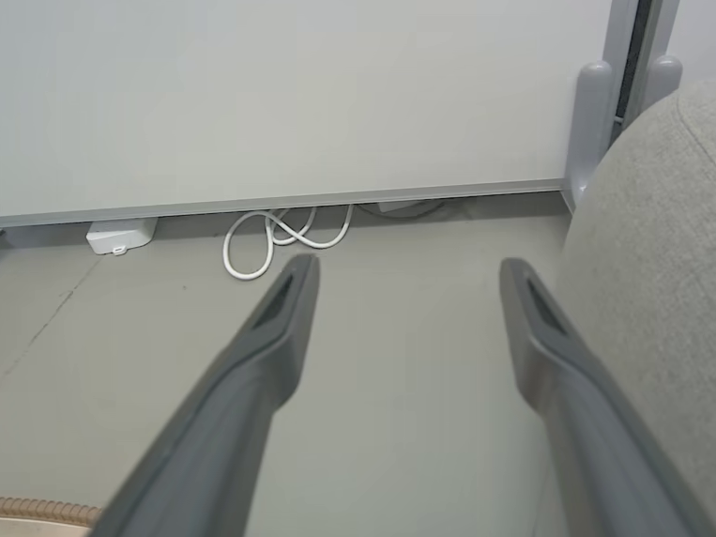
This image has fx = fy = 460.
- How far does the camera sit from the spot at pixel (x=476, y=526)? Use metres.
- 0.401 metres
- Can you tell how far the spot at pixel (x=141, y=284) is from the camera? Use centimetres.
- 71.5 centimetres
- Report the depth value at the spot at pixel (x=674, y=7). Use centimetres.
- 44.3 centimetres
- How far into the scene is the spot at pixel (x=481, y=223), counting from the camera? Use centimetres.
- 68.7 centimetres
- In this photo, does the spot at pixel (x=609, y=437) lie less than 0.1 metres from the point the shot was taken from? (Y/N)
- Y
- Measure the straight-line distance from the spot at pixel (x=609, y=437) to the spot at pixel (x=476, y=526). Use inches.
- 15.8 inches
